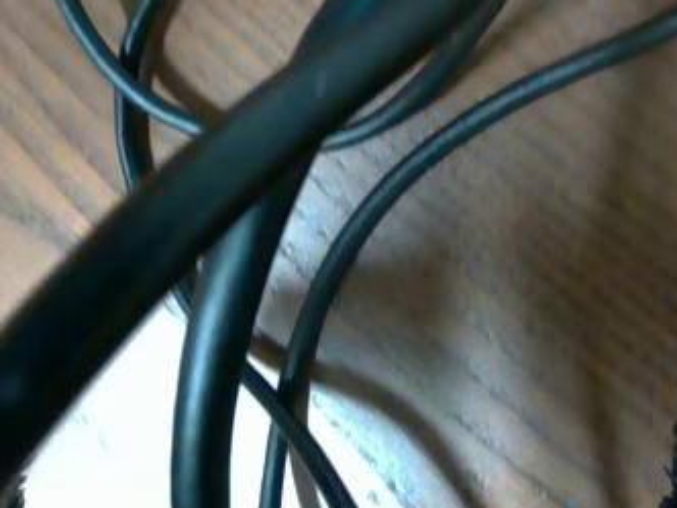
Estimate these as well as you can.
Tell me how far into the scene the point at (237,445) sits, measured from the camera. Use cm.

14.2 cm

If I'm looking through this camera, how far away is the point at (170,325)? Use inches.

5.7 in

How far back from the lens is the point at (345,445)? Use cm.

13.5 cm

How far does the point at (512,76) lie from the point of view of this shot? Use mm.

118 mm

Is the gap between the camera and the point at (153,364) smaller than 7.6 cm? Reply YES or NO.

NO

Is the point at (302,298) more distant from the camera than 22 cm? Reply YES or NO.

NO

